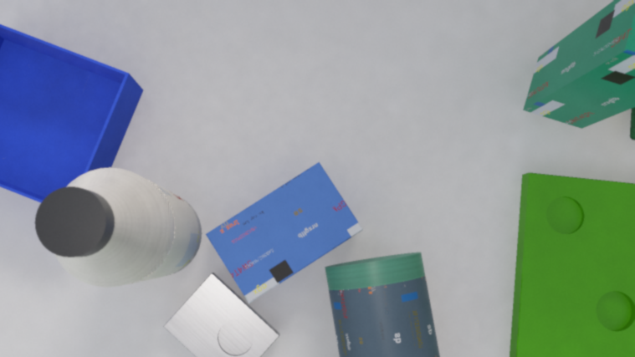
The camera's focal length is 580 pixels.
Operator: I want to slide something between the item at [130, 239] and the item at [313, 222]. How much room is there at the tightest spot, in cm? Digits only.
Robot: 0.7
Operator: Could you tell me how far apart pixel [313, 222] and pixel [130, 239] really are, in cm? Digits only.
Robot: 14.5
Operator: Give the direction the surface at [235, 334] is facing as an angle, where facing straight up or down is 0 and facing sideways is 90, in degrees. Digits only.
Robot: 0
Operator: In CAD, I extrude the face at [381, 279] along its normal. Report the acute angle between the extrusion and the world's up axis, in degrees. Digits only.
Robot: 2
